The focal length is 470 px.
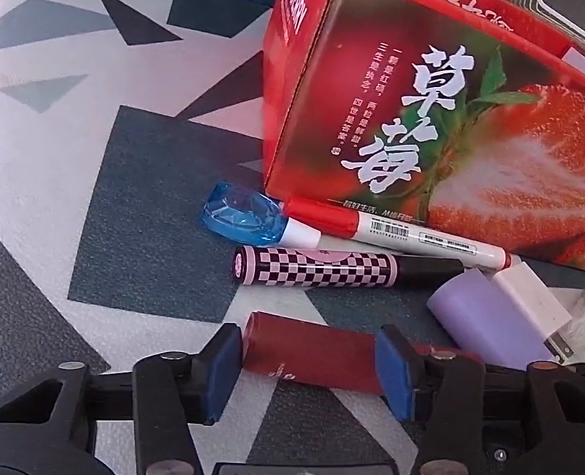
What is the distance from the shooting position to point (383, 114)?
8.41 inches

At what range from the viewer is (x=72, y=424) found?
0.230ft

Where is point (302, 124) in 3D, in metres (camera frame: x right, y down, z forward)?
(0.005, -0.054, 0.217)

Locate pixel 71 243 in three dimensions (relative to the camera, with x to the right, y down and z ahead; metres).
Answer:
(-0.095, 0.003, 0.185)

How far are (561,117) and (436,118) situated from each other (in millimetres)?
74

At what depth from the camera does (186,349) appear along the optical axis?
171 mm

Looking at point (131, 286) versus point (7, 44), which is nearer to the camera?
point (131, 286)

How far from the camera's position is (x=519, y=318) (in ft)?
0.701

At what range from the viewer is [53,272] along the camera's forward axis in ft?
0.567

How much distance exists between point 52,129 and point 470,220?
0.249m

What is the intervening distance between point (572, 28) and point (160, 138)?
46.2 centimetres

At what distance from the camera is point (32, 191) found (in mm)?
197

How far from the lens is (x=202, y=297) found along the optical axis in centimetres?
19.1

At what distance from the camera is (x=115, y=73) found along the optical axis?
29.1cm

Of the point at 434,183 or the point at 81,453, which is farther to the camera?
the point at 434,183

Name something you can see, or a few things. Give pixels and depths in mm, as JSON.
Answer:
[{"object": "patterned table", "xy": [5, 179], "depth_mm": 195}, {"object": "open strawberry box", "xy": [471, 129], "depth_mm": 220}, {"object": "dark red tube", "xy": [309, 353], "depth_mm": 159}]

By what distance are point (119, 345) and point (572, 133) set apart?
9.77 inches

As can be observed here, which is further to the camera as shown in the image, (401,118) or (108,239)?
(401,118)
